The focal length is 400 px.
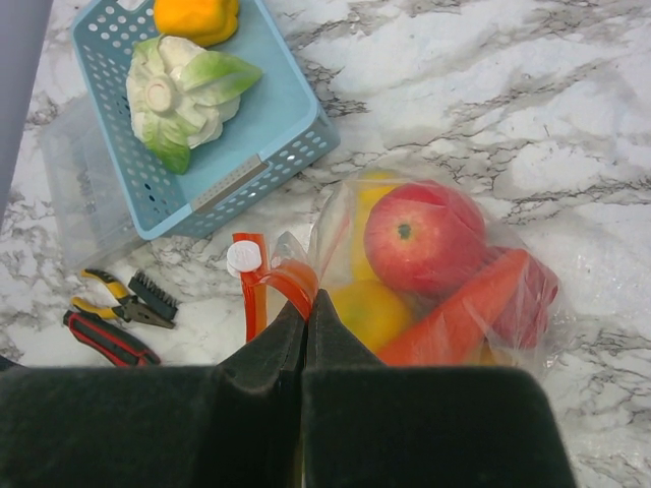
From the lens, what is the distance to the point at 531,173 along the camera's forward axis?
33.0 centimetres

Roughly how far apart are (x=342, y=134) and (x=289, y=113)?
67mm

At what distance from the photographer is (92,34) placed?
0.460 metres

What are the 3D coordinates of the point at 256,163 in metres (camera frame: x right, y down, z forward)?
(-0.060, -0.069, 0.333)

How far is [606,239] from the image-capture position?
305mm

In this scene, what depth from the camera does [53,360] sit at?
52.4cm

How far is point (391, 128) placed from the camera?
381mm

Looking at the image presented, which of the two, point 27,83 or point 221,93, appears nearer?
point 221,93

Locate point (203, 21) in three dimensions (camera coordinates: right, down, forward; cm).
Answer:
(-13.1, -23.6, 41.7)

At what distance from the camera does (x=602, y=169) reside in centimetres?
31.1

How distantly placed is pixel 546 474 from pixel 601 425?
0.345 meters

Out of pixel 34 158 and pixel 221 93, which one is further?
pixel 34 158

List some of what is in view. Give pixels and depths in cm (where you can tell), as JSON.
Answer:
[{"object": "yellow pepper", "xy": [198, 14]}, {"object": "yellow fruit", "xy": [371, 311], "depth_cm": 25.8}, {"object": "blue lattice basket", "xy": [290, 122]}, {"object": "small clear packet", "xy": [76, 194]}, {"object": "carrot", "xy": [458, 315], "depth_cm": 24.1}, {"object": "red apple", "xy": [422, 236], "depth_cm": 25.0}]

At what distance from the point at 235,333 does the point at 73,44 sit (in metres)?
0.374

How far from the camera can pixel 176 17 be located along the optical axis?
41.6cm

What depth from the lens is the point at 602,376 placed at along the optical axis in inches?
11.66

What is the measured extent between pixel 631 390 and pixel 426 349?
17.9 cm

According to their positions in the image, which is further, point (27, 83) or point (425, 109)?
point (27, 83)
